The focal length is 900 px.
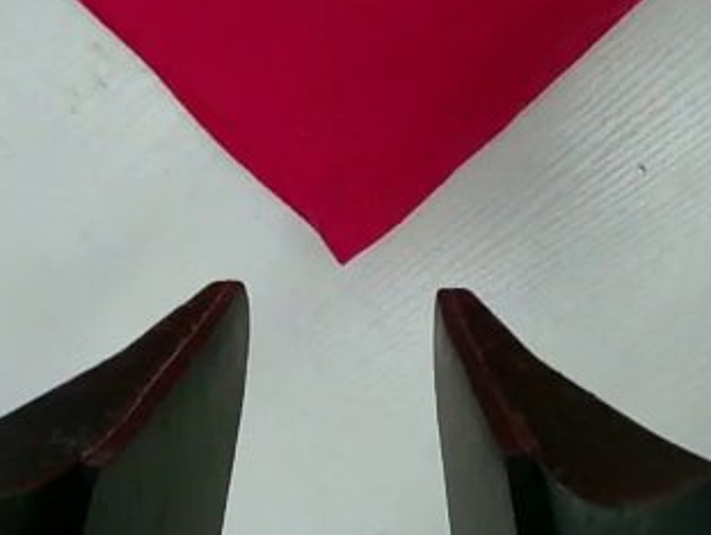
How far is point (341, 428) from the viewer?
0.311 metres

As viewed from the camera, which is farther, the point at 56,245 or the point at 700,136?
the point at 56,245

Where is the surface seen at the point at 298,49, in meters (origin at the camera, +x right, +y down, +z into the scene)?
(-0.017, -0.065, 0.261)

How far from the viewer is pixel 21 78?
27.9 cm

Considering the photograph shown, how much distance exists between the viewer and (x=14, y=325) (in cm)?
31.2

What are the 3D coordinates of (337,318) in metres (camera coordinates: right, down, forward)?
(-0.006, 0.016, 0.296)

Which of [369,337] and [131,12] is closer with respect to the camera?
[131,12]

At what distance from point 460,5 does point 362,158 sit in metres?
0.054

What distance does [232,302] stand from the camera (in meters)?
0.141

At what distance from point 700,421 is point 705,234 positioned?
6.5 cm

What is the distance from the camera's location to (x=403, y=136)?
0.876 ft

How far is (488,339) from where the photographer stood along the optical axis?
11.5cm

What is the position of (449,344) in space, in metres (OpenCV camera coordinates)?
(0.013, 0.010, 0.122)

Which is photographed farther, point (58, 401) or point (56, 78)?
point (56, 78)

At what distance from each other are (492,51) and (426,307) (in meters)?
0.085

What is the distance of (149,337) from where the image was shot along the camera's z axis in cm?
11.7

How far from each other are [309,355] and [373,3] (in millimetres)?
118

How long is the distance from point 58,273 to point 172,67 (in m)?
0.084

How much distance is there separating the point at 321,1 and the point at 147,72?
60mm

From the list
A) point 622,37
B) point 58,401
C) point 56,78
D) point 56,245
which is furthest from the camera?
point 56,245

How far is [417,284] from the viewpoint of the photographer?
0.288m

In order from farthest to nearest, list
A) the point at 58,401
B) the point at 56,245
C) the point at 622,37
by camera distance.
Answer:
the point at 56,245
the point at 622,37
the point at 58,401

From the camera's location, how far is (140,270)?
29.8 centimetres
